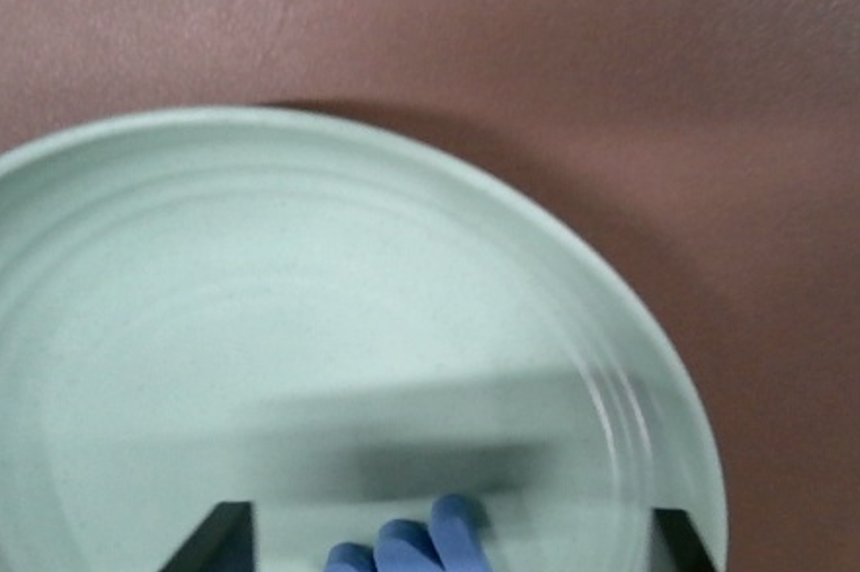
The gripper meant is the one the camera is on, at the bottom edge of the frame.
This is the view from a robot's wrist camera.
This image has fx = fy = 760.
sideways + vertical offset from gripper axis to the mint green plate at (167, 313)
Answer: left 7 cm; up 5 cm
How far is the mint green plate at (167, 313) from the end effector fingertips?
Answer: 8 cm
